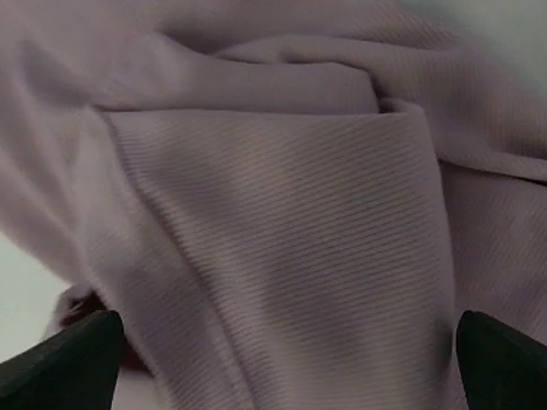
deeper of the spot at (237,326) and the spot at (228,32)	spot at (228,32)
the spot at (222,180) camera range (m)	0.154
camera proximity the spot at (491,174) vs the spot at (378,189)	spot at (378,189)
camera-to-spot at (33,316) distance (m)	0.259
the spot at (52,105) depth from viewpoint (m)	0.232
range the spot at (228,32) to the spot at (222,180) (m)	0.071
